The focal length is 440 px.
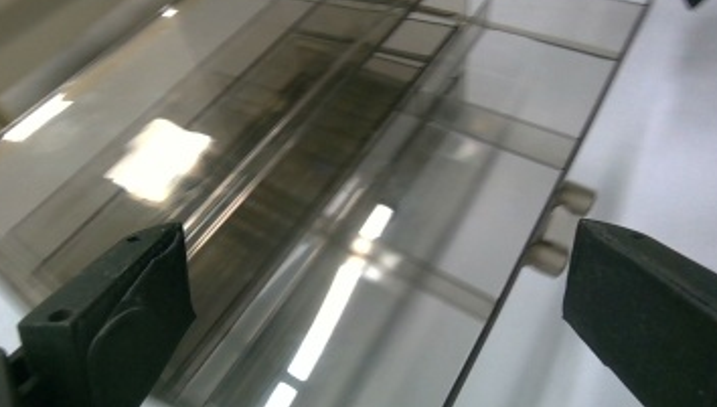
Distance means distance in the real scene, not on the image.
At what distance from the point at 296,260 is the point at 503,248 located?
0.360 ft

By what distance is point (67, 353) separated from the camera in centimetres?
5.8

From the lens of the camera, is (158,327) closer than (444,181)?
Yes

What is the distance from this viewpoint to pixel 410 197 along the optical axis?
258 mm

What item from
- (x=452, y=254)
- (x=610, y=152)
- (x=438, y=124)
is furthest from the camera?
(x=438, y=124)

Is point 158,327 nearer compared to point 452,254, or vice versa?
point 158,327

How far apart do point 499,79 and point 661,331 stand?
0.851ft

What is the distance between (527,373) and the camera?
0.195 meters

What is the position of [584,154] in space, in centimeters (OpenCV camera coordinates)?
(12.9, -2.8, 26.0)

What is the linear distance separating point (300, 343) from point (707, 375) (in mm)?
175

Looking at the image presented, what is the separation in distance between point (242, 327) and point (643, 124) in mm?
256

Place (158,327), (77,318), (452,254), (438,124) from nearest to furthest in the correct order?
(77,318), (158,327), (452,254), (438,124)

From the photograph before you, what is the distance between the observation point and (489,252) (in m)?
0.231

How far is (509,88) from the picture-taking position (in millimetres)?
300

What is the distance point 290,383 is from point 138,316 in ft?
0.480

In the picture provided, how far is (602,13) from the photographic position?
33.2 cm

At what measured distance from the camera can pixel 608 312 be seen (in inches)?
3.33

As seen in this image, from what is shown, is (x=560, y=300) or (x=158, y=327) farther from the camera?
(x=560, y=300)

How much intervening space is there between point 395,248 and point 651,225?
128mm

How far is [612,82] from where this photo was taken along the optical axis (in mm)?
291

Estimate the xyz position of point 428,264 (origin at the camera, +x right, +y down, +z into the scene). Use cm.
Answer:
(3.6, 3.2, 23.2)

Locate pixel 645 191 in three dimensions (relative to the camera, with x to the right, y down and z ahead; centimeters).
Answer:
(15.2, -0.6, 24.1)

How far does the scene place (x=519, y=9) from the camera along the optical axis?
0.351 metres
